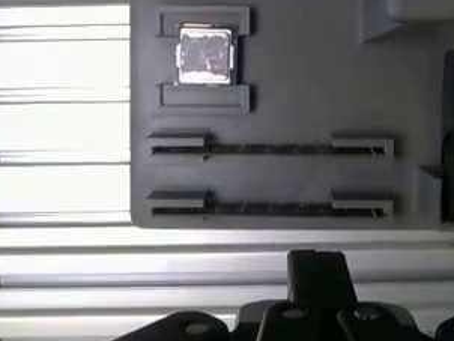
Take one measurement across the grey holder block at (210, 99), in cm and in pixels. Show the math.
Physical size ≈ 5.5 cm
Edge pixels: (158, 99), (250, 99)
Size in pixels = 250 - 158 = 92 px
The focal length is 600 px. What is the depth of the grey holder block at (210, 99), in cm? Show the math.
Distance from the camera = focal length · physical size / size in pixels = 600 · 5.5 / 92 = 35.9 cm
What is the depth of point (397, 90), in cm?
36.3
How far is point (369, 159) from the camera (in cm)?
36.1
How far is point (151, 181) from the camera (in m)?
0.363
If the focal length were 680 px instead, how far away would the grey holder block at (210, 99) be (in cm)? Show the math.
Distance from the camera = focal length · physical size / size in pixels = 680 · 5.5 / 92 = 40.7 cm
